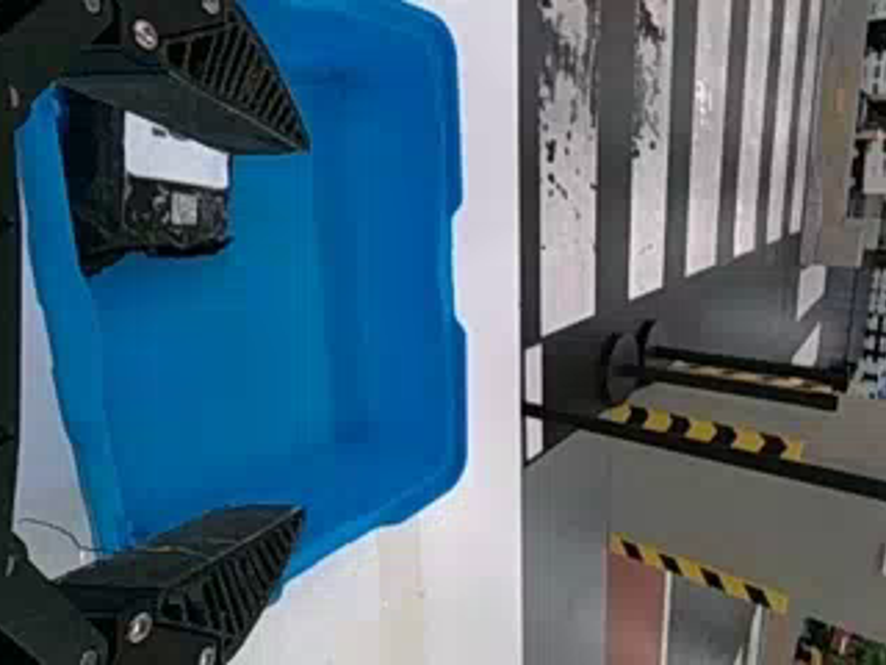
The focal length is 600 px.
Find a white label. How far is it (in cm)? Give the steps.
Pixel: (167, 159)
Opposite edges: (126, 142), (229, 183)
Size in the image = sqrt((229 - 126)^2 + (183 - 142)^2) = 111 px
True size: about 5.1 cm
Distance from the camera = focal length * true size / size in the image = 600 * 5.1 / 111 = 27.6 cm
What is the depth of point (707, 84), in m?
3.215
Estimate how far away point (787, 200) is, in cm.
530.1
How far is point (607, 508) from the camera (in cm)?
277.9
